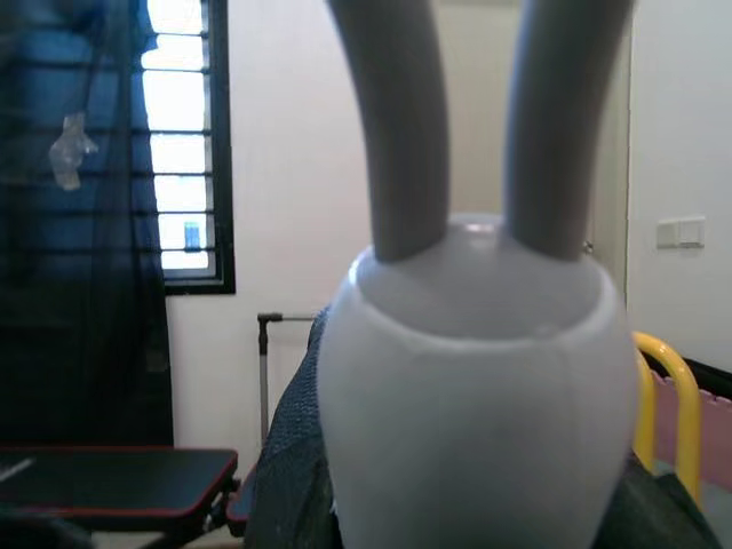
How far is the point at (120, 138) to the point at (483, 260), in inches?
approx 54in

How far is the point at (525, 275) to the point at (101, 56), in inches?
approx 57in

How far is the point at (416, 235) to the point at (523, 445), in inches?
approx 1in

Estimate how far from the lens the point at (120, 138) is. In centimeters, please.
Approximately 121cm.

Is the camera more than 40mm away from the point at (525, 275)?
yes

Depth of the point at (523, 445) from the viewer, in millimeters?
The camera is 55mm from the point at (523, 445).

